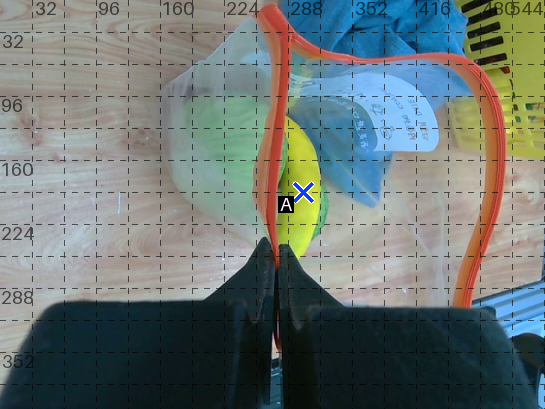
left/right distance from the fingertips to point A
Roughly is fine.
To line the gripper up with point A, it needs to move 2 centimetres right.
